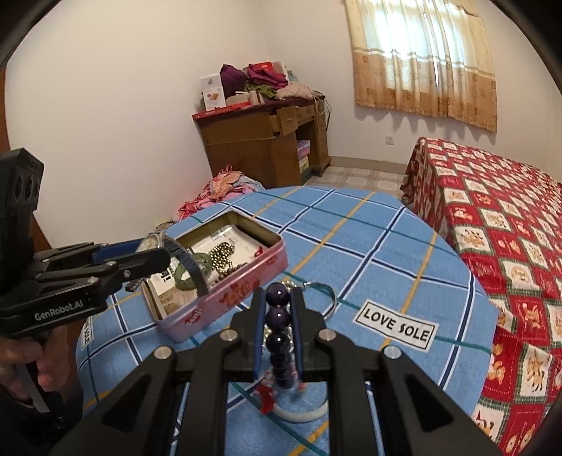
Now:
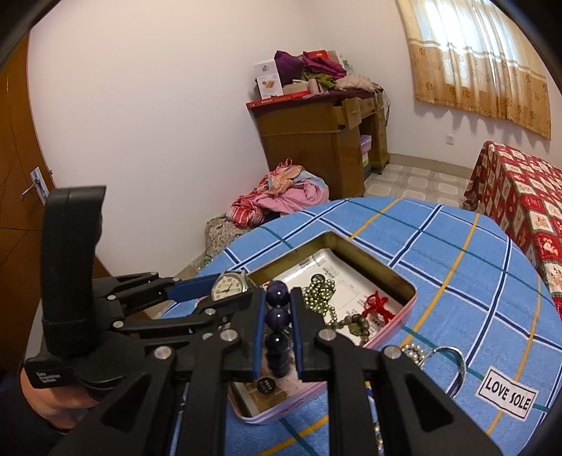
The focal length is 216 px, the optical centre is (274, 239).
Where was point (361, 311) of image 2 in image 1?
[250, 262]
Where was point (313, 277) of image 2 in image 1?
[220, 244]
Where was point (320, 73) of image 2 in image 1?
[262, 84]
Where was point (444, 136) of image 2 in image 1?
[384, 137]
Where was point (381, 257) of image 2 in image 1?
[273, 228]
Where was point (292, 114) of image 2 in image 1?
[232, 124]
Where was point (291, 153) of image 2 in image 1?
[231, 160]
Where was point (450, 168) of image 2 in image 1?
[390, 166]
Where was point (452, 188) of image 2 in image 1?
[392, 184]
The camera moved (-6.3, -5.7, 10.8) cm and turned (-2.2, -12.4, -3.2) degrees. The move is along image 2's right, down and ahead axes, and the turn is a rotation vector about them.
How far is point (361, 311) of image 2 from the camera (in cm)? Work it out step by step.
In image 1: (250, 262)
Lens distortion: too large to triangulate
Depth ≈ 21.6 cm
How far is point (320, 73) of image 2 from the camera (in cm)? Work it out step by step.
In image 1: (262, 84)
Lens distortion: too large to triangulate
Depth ≈ 109.8 cm
